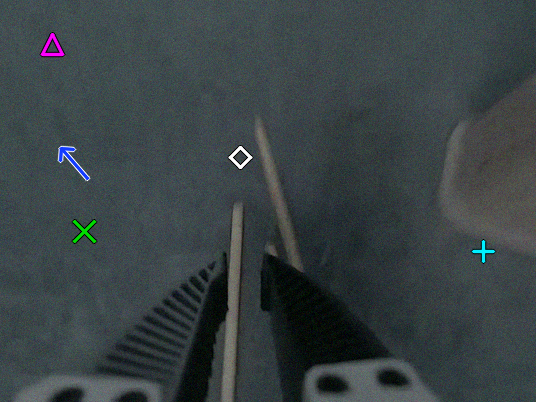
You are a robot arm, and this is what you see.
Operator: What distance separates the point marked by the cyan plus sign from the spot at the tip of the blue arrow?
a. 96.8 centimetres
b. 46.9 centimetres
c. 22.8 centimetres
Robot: c
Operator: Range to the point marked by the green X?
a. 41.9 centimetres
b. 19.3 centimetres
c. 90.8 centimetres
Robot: b
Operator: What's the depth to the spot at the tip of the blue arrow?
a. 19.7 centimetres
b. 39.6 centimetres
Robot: a
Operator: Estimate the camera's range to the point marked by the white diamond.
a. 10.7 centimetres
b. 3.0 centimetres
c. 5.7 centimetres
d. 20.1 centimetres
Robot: d
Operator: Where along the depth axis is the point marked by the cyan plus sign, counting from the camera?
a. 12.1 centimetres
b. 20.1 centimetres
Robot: b
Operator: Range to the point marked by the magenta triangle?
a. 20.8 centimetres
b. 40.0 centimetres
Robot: a
